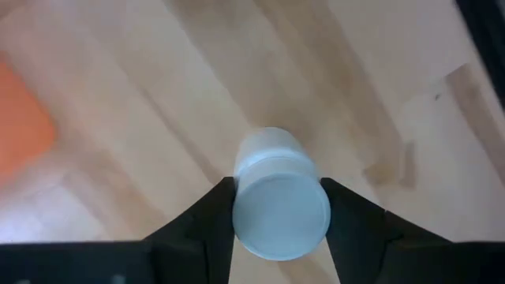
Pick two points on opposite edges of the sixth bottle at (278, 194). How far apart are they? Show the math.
Physical span ≈ 3.1 cm
Edges: (236, 194), (326, 194)
Apparent span = 326 - 236 = 90 px
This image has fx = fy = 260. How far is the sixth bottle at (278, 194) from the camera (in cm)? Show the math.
Distance from the camera = focal length · physical span / apparent span = 260 · 3.1 / 90 = 9.0 cm
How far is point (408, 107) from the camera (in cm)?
17.0
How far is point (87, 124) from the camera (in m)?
0.169
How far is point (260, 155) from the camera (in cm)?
10.8
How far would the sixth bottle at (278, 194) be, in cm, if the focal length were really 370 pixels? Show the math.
Distance from the camera = focal length · physical span / apparent span = 370 · 3.1 / 90 = 12.7 cm
